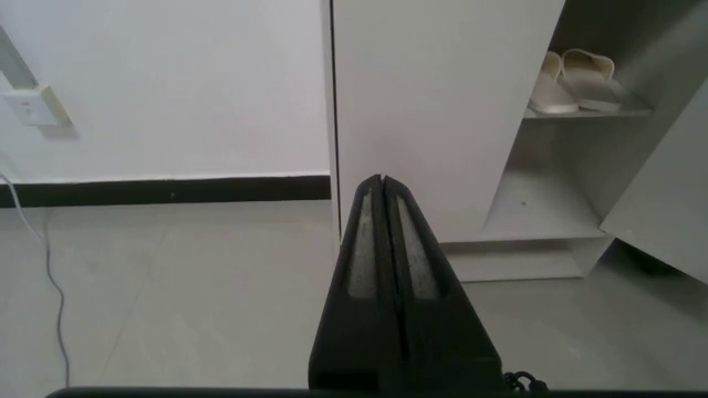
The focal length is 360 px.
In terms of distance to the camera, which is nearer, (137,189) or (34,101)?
(34,101)

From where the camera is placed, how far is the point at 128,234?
0.888 metres

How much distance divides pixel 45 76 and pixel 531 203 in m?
1.020

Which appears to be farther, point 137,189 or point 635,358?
point 137,189

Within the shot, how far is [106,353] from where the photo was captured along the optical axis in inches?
27.27

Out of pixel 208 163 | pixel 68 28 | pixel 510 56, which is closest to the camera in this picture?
pixel 510 56

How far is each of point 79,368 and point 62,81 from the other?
1.858 feet

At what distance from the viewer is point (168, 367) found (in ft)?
2.220

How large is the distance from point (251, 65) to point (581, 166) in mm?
725

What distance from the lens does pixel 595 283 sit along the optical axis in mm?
795

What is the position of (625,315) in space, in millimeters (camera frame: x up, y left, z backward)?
(-230, -566, -746)

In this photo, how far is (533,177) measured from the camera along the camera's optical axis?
804 millimetres

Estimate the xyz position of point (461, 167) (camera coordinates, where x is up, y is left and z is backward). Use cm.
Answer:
(5.7, -16.8, -55.7)

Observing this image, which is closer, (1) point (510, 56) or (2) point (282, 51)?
(1) point (510, 56)

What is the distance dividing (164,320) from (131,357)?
84mm

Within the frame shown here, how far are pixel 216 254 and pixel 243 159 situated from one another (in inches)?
9.26

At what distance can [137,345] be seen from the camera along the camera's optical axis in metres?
0.702

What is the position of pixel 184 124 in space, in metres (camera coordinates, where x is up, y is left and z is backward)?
(0.180, 0.376, -0.813)

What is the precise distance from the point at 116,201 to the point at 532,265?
102.3 cm

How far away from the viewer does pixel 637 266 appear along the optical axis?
2.727ft

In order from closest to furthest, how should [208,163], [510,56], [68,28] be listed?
[510,56], [68,28], [208,163]

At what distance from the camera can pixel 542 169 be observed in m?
0.822

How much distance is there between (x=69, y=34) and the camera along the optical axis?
67.8 cm
